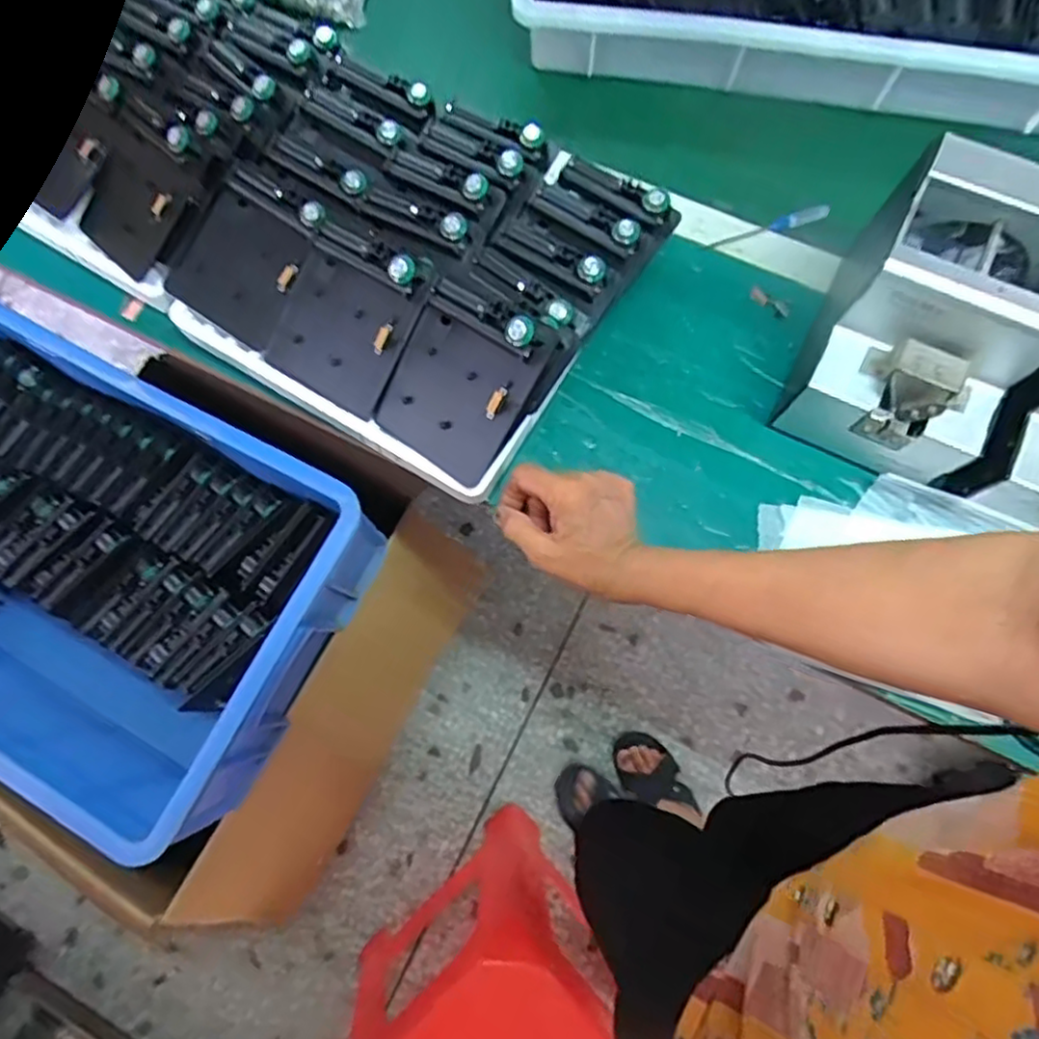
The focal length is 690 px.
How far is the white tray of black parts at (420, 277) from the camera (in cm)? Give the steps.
Edges: (237, 160), (576, 353)
Real size ≈ 32.3 cm
Size in pixels = √((576 - 237)² + (353 - 160)²) = 390 px
Depth = focal length × real size / size in pixels = 690 × 32.3 / 390 = 57.1 cm
